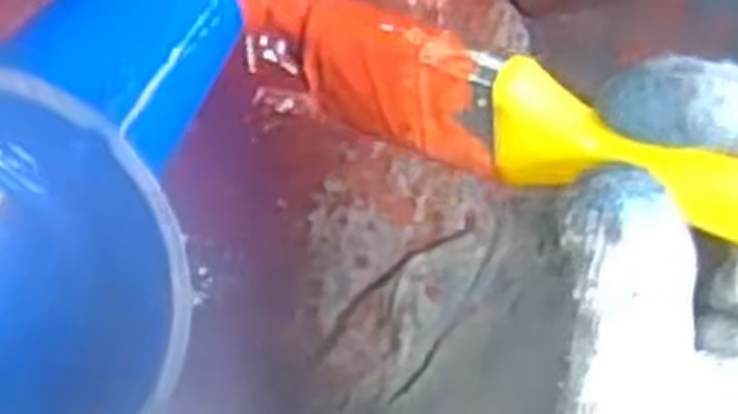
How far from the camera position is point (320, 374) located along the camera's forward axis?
694mm

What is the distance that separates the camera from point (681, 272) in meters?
0.27

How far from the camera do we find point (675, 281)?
0.887 ft

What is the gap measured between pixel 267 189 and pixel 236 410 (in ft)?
0.43

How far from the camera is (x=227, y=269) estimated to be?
0.71 metres

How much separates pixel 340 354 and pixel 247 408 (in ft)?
0.22

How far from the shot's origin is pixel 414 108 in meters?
0.29

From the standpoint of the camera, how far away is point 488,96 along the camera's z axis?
27.3 centimetres

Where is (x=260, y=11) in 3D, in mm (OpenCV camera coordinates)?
(-27, -48, 300)

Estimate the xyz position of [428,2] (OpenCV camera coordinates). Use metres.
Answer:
(0.035, -0.123, 0.742)

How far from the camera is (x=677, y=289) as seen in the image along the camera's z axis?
27.1cm

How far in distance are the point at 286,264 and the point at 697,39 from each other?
29.9 centimetres

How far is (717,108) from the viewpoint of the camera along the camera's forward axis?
0.25m

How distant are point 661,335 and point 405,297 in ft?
1.37

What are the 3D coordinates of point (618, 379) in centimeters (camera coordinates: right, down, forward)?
(5.6, 3.9, 27.2)

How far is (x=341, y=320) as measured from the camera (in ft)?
2.34

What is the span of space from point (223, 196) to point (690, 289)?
0.47 m
